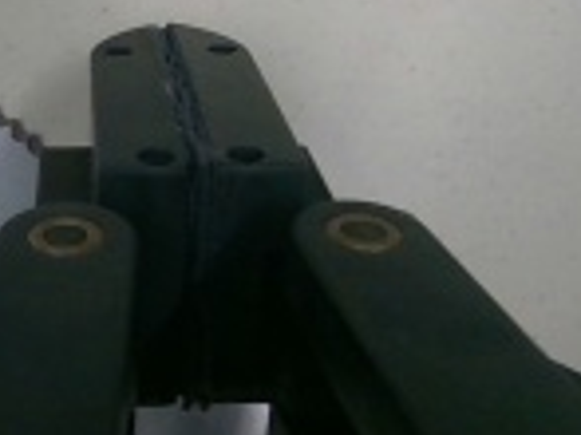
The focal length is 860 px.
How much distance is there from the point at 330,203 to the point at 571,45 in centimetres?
5.4

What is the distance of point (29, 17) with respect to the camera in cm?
10.8

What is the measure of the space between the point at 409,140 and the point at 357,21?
17mm

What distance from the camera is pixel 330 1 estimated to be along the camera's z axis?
0.115 m

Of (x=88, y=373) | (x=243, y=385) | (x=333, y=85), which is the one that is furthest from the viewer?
(x=333, y=85)

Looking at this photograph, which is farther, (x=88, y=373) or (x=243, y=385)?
(x=243, y=385)

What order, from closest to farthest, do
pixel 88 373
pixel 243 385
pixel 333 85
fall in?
pixel 88 373 < pixel 243 385 < pixel 333 85

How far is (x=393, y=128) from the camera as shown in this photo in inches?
4.64

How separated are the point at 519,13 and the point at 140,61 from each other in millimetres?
52

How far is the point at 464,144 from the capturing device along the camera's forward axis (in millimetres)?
120

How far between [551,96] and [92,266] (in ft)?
0.243

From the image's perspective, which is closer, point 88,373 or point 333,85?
point 88,373

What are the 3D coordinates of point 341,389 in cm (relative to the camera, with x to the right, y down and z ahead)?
(0.4, 1.3, 7.1)

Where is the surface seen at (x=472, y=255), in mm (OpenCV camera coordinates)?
(23, 5, 121)

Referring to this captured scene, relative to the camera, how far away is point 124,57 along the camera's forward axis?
10.3cm

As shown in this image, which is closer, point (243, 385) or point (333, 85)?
point (243, 385)

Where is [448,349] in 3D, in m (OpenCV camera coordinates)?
(0.011, 0.009, 0.068)

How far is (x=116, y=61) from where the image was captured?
0.102m

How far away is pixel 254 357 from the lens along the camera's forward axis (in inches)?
3.46

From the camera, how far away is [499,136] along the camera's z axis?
12.1cm

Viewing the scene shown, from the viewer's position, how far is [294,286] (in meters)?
0.080

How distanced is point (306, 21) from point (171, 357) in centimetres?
5.1

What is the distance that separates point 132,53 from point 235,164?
0.030 m
